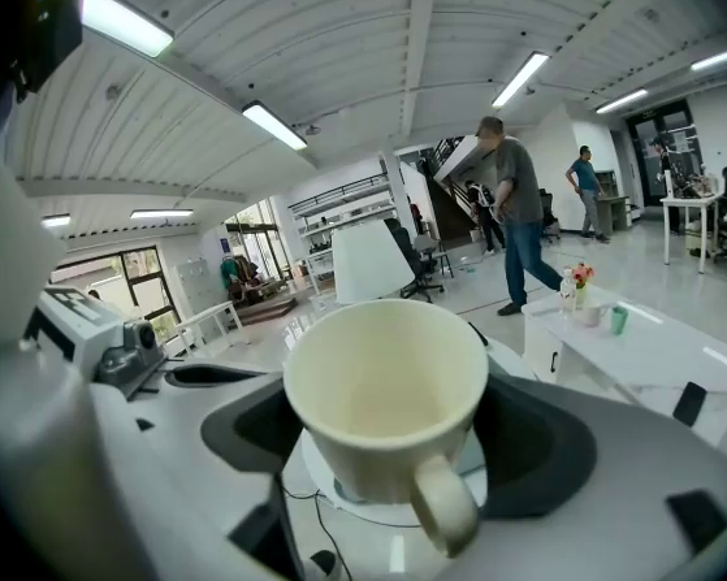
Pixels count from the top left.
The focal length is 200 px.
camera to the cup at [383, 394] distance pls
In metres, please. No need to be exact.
The camera is 0.10 metres from the cup at [383, 394].
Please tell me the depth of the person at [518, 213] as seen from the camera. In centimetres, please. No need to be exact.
109 centimetres, roughly.
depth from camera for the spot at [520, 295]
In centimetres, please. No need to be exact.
It's roughly 139 centimetres from the lens.
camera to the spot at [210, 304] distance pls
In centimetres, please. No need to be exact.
422 centimetres from the camera.
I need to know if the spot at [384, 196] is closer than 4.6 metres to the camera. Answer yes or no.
yes
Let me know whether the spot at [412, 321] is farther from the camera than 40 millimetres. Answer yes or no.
yes
